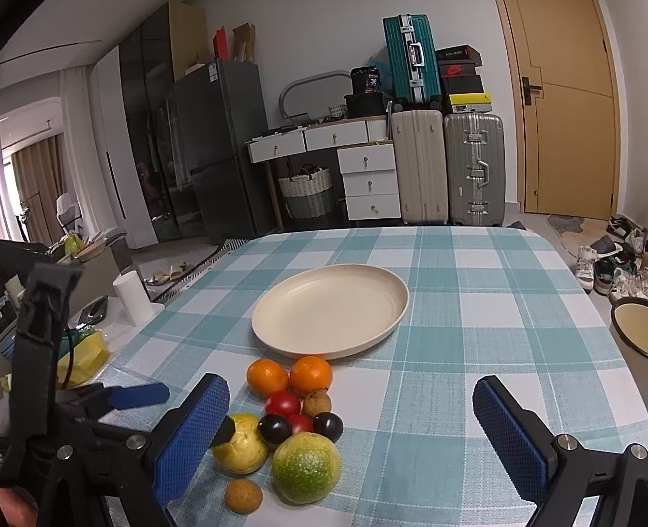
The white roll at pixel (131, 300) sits 0.6 meters from the camera.
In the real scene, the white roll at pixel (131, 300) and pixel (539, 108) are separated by 2.7 meters, point to point.
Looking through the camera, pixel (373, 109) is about 1.7 meters away.
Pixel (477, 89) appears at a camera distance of 1.5 meters.
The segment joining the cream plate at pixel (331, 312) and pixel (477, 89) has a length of 1.8 meters.
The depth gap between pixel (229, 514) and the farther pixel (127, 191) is 2.6 meters.
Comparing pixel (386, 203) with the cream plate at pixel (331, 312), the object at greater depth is pixel (386, 203).
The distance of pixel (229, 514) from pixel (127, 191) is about 3.5 meters.
